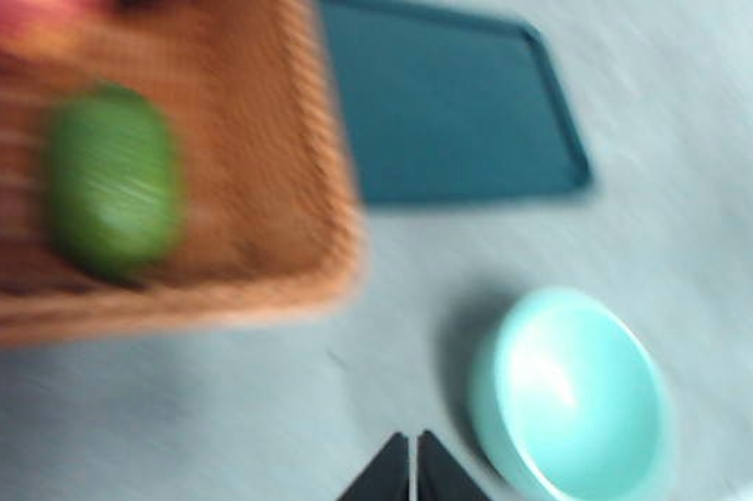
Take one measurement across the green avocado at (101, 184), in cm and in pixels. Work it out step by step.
True size ~ 5.2 cm
Edge pixels: (44, 188), (181, 180)
Apparent size = sqrt((181 - 44)**2 + (188 - 180)**2) = 137 px
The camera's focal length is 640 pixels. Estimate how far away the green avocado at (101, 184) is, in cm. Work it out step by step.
Distance = focal length * true size / apparent size = 640 * 5.2 / 137 = 24.3 cm
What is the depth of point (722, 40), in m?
0.734
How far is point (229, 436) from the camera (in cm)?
28.9
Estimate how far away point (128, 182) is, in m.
0.248
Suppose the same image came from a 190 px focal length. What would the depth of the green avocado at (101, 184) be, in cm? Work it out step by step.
Distance = focal length * true size / apparent size = 190 * 5.2 / 137 = 7.2 cm
